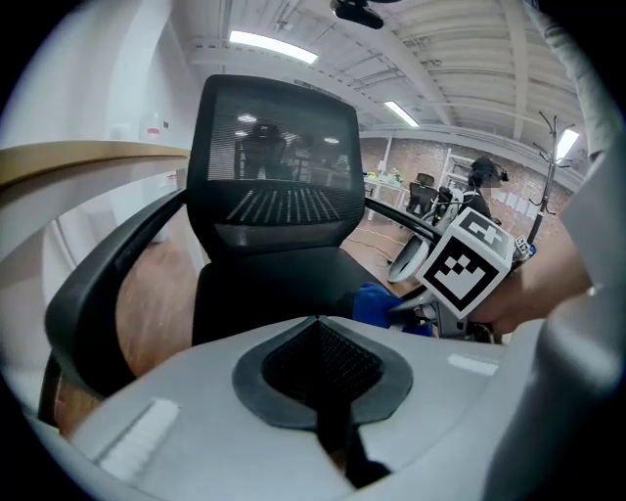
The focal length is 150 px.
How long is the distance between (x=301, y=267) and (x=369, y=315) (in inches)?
9.48

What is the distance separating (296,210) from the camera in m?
0.406

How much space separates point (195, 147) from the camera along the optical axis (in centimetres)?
23.3

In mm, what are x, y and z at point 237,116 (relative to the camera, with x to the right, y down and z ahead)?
(-190, -319, 269)

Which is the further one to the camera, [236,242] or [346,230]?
[346,230]

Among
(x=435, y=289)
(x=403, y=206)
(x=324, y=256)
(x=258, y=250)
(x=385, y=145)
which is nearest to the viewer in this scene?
(x=435, y=289)

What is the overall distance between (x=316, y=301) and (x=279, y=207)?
0.257 m

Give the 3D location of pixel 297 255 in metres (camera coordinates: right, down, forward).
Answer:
(-0.053, 0.032, 0.474)

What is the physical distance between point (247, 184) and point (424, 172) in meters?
4.997

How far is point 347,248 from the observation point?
1588mm

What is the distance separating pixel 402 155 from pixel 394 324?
5.415 m

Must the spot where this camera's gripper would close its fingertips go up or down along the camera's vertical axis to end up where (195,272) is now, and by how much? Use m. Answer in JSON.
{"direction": "down", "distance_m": 0.138}

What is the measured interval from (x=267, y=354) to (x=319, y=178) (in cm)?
42.2

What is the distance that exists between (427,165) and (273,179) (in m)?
4.965

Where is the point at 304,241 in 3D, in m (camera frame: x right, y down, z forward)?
(-0.031, -0.016, 0.481)

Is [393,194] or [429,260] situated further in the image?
[393,194]

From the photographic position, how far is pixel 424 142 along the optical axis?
10.440 ft

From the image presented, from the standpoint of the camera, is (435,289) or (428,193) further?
(428,193)

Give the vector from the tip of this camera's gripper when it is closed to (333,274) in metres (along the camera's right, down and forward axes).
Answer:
(0.048, 0.031, 0.316)

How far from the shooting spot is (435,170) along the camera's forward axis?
3156mm

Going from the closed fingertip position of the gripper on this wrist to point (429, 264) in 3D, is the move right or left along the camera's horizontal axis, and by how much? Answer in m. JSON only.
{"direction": "right", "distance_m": 0.102}

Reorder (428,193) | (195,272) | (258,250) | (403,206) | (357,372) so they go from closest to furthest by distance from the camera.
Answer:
1. (357,372)
2. (258,250)
3. (195,272)
4. (428,193)
5. (403,206)

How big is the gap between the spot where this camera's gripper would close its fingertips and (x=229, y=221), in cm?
31.6

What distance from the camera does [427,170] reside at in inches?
131.50

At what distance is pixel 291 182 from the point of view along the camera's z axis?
14.72 inches

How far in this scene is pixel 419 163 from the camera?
3.494 meters

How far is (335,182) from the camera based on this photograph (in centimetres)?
41.9
